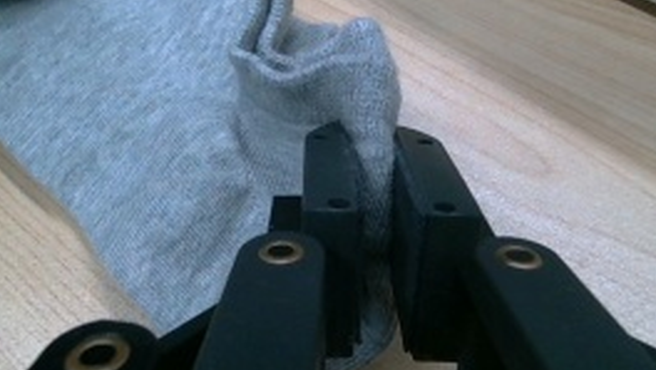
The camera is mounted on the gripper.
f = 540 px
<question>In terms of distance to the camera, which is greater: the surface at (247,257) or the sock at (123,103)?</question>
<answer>The sock at (123,103) is further.</answer>
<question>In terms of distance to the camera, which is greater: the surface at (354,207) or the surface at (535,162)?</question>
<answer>The surface at (535,162) is further.</answer>
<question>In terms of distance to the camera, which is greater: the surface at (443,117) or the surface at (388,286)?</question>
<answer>The surface at (443,117) is further.</answer>
